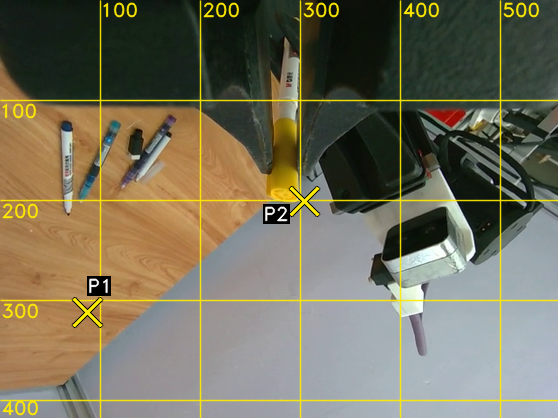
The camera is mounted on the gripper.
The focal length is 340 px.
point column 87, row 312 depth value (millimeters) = 601
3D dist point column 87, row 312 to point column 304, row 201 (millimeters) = 502
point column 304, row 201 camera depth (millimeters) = 819
